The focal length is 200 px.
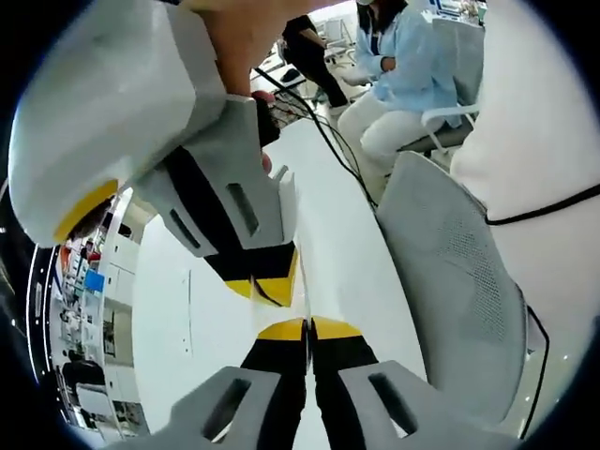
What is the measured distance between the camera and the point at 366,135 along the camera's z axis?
77.3 cm

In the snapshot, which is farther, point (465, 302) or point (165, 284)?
point (165, 284)

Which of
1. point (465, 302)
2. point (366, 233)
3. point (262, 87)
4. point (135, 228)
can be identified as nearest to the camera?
point (465, 302)

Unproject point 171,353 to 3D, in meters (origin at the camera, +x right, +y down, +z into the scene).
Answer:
(-0.451, 0.428, 0.445)

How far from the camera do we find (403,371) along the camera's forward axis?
4.6cm

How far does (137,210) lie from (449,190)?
135.21 inches

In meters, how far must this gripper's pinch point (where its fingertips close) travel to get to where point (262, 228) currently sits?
0.067

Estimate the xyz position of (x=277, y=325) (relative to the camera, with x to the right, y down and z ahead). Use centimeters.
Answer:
(-1.4, 5.0, 9.0)

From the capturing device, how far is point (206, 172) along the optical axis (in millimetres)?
67

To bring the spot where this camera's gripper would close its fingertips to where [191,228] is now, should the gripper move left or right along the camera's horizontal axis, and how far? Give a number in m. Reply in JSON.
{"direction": "left", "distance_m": 0.055}

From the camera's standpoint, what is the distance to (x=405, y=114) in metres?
0.632

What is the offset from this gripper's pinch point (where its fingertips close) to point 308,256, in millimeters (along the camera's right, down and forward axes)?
(9, 14, 291)

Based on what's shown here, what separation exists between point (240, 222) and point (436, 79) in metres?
0.863

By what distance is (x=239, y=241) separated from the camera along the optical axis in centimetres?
9.4

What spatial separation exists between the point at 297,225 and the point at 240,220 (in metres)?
0.383

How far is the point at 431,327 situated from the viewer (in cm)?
25.5

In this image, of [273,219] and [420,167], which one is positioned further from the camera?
[420,167]

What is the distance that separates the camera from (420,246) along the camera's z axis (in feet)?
0.929

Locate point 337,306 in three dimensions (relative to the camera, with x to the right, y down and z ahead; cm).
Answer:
(5.9, 14.8, 34.3)

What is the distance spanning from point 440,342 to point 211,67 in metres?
0.393

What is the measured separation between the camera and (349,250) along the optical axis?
1.261 feet

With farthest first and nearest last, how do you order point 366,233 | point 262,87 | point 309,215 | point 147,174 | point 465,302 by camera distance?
point 262,87
point 309,215
point 366,233
point 465,302
point 147,174

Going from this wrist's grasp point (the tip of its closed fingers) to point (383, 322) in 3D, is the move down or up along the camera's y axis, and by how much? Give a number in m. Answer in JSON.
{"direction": "down", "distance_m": 0.117}

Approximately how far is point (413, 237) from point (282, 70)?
2.758ft

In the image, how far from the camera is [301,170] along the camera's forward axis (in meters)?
0.545

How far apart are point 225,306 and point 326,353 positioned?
46.0 cm

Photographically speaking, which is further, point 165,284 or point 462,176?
point 165,284
